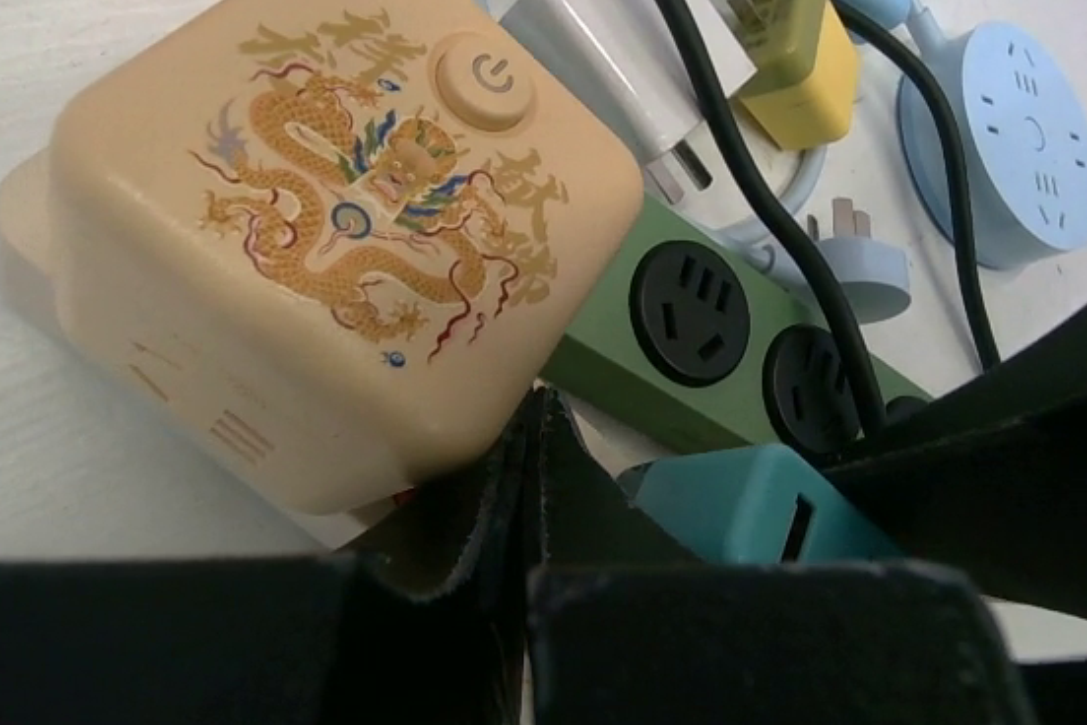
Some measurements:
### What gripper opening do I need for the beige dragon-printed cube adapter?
58 millimeters

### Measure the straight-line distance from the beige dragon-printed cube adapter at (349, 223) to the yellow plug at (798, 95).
196 millimeters

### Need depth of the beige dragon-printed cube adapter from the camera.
86 millimeters

